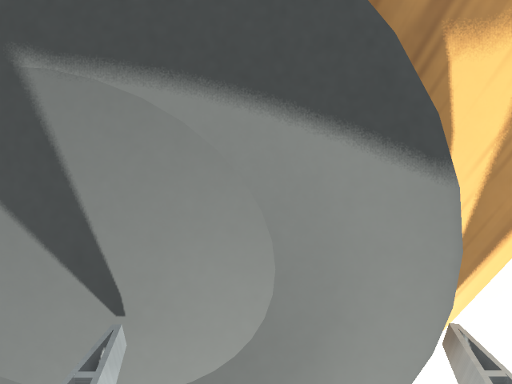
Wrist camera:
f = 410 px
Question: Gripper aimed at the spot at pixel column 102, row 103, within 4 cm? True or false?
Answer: false

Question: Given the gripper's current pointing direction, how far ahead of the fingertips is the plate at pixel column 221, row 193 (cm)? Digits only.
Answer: 0.6

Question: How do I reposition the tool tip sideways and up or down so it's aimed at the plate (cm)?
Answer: left by 1.9, then up by 4.9

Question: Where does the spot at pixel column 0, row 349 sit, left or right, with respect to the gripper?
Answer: left

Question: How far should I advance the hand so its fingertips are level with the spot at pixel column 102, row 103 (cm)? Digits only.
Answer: 0.6

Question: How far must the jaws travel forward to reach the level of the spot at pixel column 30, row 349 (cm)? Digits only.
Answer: 0.7

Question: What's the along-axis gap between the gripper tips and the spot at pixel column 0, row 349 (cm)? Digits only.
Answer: 0.7

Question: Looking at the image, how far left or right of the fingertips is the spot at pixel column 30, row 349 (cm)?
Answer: left by 8.9

